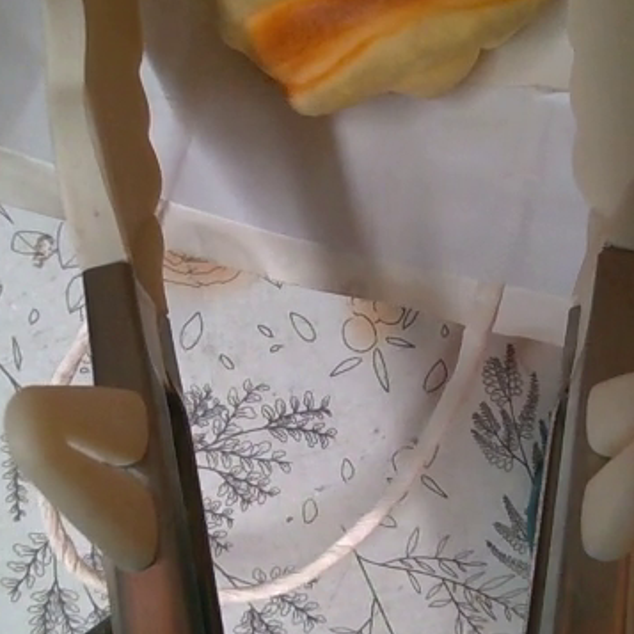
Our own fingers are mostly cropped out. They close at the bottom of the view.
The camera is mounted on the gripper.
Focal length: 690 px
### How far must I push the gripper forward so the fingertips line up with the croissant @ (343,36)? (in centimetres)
Roughly 7.4 cm.

